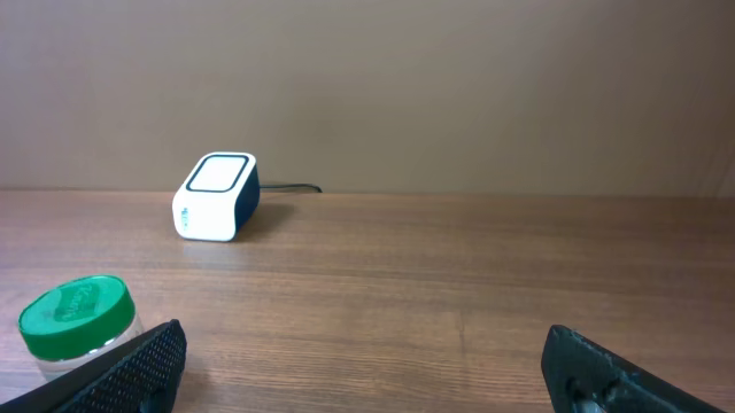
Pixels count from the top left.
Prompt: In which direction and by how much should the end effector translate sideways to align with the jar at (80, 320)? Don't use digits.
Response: nineteen centimetres left

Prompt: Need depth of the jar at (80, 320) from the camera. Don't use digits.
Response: twenty-five centimetres

